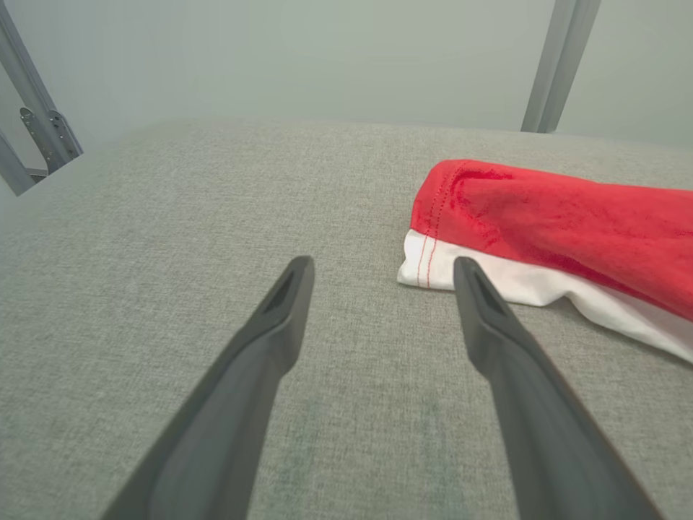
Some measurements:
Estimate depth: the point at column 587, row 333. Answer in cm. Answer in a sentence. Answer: It's about 15.3 centimeters away.
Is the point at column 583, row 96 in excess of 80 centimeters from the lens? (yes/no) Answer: No.
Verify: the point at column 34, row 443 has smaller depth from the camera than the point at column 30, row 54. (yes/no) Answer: Yes.
